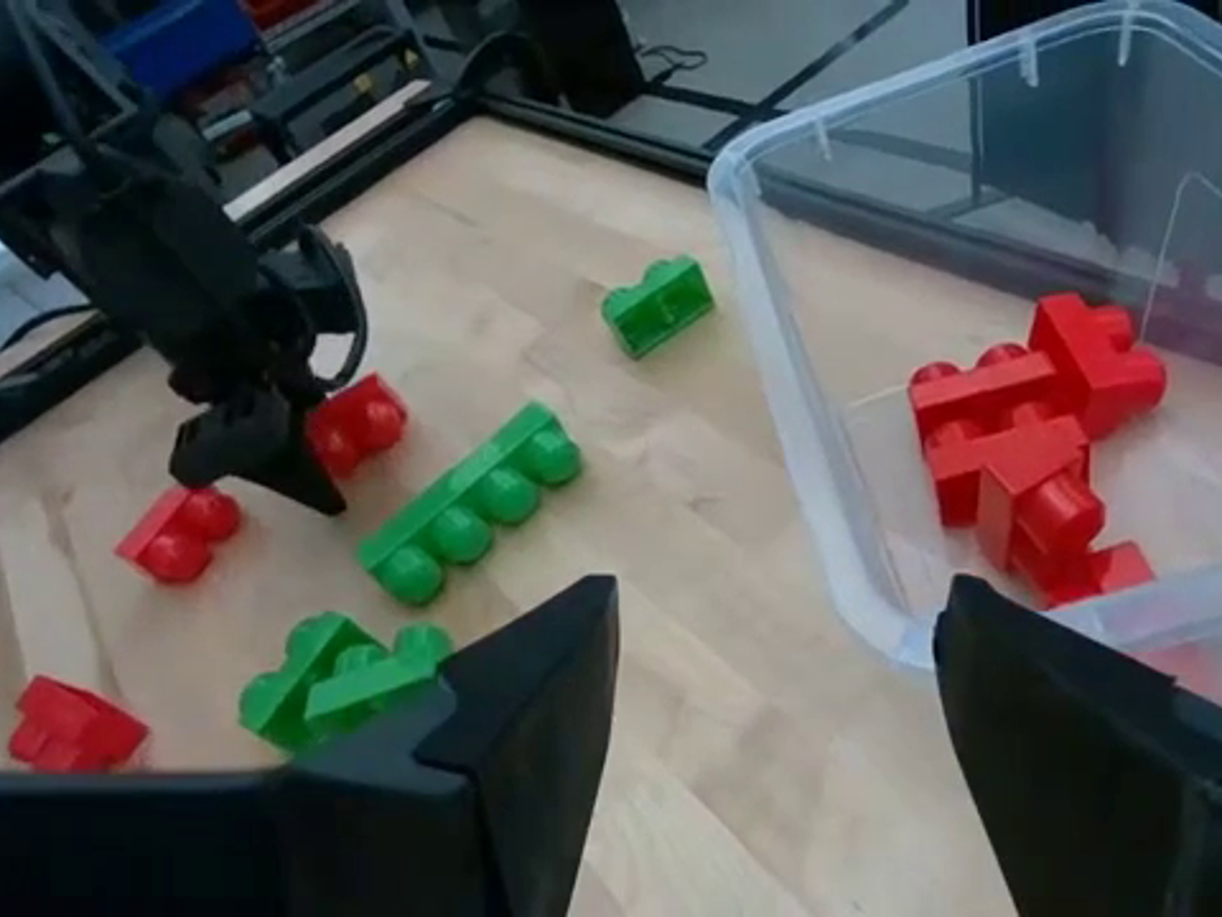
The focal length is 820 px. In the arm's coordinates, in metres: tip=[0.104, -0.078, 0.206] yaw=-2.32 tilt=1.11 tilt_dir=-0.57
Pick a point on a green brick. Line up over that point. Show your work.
Green brick: at (327, 635)
Going straight down, the gripper lands: below the picture
Gap right in the picture ≈ -0.265 m
Gap up in the picture ≈ 0.135 m
Picture right, in the arm's axes = (cos(yaw), sin(yaw)) = (cos(-2.32), sin(-2.32)) = (-0.681, -0.732)
Picture up, in the arm's axes = (-sin(yaw), cos(yaw)) = (0.732, -0.681)
Move = gap right × picture right + gap up × picture up = -0.265 × (-0.681, -0.732) + 0.135 × (0.732, -0.681) = (0.279, 0.102) m
Goal = tip + move = (0.104, -0.078) + (0.279, 0.102) = (0.383, 0.024) m
Distance to move = √(0.279² + 0.102²) = 0.297 m
Lined up before moving (within 0.02 m)? 0.297 ≥ 0.02, so no
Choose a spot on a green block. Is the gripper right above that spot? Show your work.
Green block: at (647, 309)
Going straight down, the gripper lands: below the picture
Gap right in the picture ≈ -0.119 m
Gap up in the picture ≈ 0.340 m
Picture right, in the arm's axes = (cos(yaw), sin(yaw)) = (cos(-2.32), sin(-2.32)) = (-0.681, -0.732)
Picture up, in the arm's axes = (-sin(yaw), cos(yaw)) = (0.732, -0.681)
Move = gap right × picture right + gap up × picture up = -0.119 × (-0.681, -0.732) + 0.340 × (0.732, -0.681) = (0.330, -0.144) m
Goal = tip + move = (0.104, -0.078) + (0.330, -0.144) = (0.434, -0.222) m
Distance to move = √(0.330² + (-0.144)²) = 0.360 m
Lined up (within 0.02 m)? 0.360 ≥ 0.02, so no
